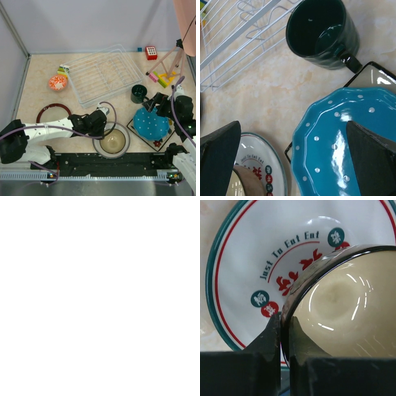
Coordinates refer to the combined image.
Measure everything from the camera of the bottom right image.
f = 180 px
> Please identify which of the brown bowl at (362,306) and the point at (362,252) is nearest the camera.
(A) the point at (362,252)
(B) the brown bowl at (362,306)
A
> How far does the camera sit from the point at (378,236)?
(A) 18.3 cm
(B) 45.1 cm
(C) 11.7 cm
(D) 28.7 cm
A
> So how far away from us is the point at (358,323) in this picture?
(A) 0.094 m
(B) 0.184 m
B
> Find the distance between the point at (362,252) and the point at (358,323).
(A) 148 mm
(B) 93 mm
B
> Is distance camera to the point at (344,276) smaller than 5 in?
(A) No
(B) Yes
A
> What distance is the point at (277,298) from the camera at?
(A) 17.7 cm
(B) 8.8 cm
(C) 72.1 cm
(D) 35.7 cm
A
